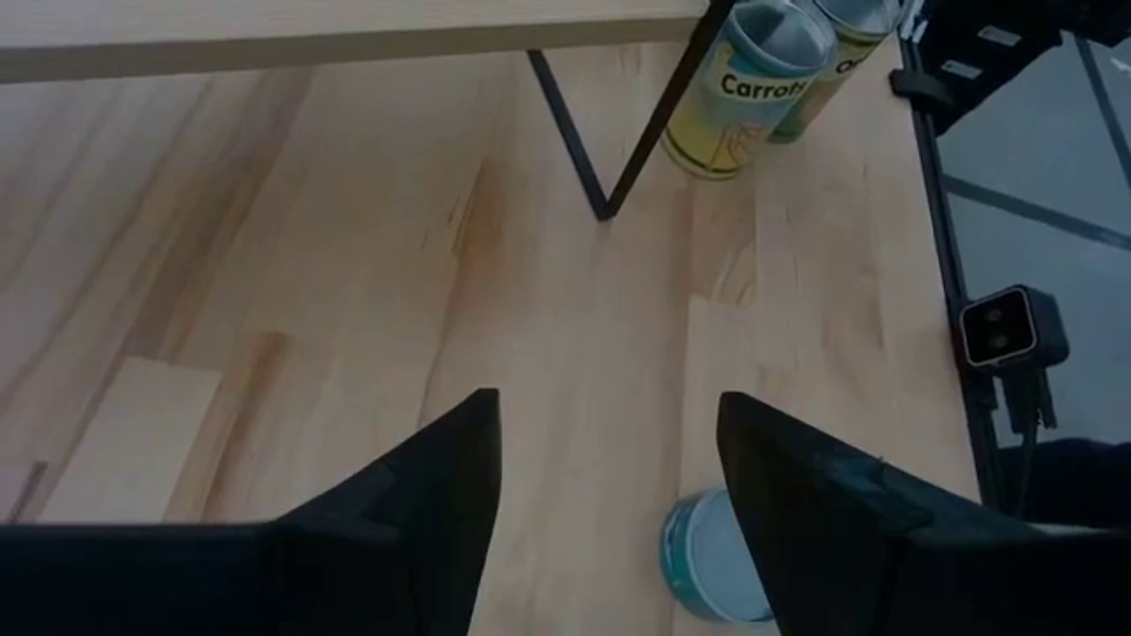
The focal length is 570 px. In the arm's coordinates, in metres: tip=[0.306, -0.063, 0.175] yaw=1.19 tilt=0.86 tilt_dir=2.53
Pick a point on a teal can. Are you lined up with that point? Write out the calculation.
Teal can: at (709, 567)
Spot straight below the gripper: (494, 542)
Error right in the picture ≈ 0.094 m
Error up in the picture ≈ -0.012 m
Picture right, in the arm's axes = (cos(yaw), sin(yaw)) = (cos(1.19), sin(1.19)) = (0.372, 0.928)
Picture up, in the arm's axes = (-sin(yaw), cos(yaw)) = (-0.928, 0.372)
Move = error right * picture right + error up * picture up = 0.094 * (0.372, 0.928) + (-0.012) * (-0.928, 0.372) = (0.046, 0.083) m
New position = tip + move = (0.306, -0.063) + (0.046, 0.083) = (0.352, 0.020) m
Length of the move = sqrt(0.046^2 + 0.083^2) = 0.095 m
Lined up (within 0.02 m)? 0.095 >= 0.02, so no
